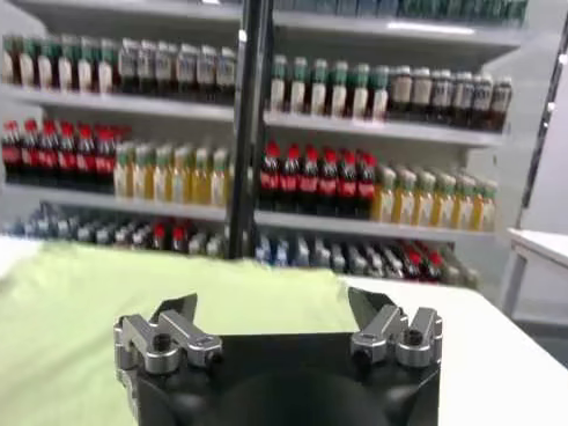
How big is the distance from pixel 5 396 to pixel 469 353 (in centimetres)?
40.1

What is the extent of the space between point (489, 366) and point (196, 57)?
95.4 cm

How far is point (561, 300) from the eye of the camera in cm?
180.3

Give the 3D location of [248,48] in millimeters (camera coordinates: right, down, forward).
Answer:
(-86, -391, 910)

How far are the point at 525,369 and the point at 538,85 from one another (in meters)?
1.349

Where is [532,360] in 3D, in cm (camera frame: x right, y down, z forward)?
(24.9, 14.8, 39.3)

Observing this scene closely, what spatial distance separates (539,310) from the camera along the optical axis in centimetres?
181.2

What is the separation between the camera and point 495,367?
0.373m

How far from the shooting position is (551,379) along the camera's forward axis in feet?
1.217

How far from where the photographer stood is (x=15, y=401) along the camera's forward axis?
0.252m

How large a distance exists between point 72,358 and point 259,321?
0.171 m

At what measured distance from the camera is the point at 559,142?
168.3 centimetres

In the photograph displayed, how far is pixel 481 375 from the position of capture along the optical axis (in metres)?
0.358

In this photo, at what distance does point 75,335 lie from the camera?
0.324m

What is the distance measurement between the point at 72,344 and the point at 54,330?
2.7cm

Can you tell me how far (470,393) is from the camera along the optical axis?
33.4 cm

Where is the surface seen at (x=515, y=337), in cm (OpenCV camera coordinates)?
(25.3, 13.6, 42.8)

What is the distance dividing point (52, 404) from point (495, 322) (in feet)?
1.473
